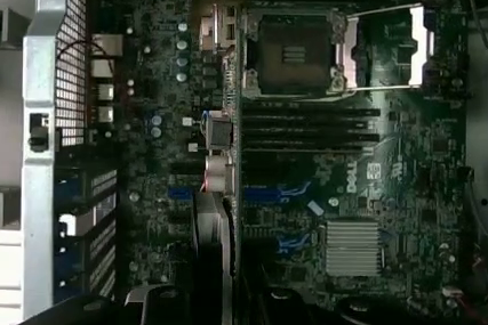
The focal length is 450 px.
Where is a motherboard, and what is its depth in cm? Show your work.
Pixel: (343, 96)
Edges: (115, 139), (464, 135)
Span in pixels = √((464 - 115)² + (139 - 135)²) = 349 px
True span ≈ 28.8 cm
Depth = focal length · true span / span in pixels = 450 · 28.8 / 349 = 37.1 cm
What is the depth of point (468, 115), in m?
0.380
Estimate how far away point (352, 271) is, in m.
0.365
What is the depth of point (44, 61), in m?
0.228
